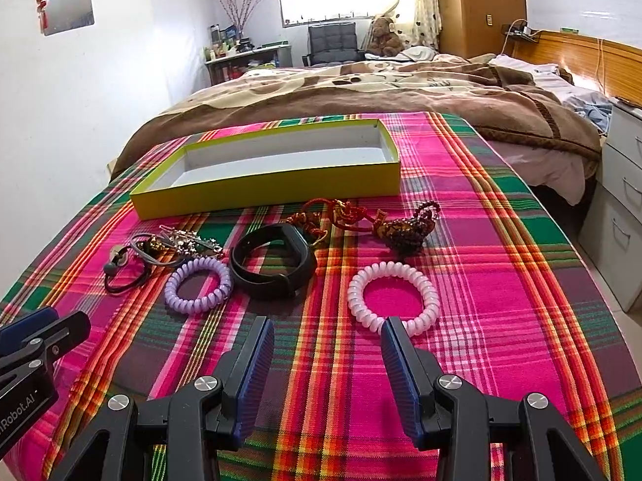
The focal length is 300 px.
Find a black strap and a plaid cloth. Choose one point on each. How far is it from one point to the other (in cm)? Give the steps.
Black strap: at (259, 286), depth: about 17.8 cm
Plaid cloth: at (328, 477), depth: about 10.0 cm
Gap across the image: about 8.3 cm
Depth gap = 17.8 - 10.0 = 7.8 cm
Distance = sqrt(gap across the image^2 + depth gap^2) = sqrt(8.3^2 + 7.8^2) = 11.4 cm
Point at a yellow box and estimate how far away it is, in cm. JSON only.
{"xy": [301, 175], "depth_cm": 25.5}
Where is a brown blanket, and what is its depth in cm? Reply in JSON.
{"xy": [500, 102], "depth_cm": 79.0}
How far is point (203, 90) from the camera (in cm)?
118.0
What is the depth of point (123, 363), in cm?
15.1
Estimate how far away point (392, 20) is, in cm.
207.7
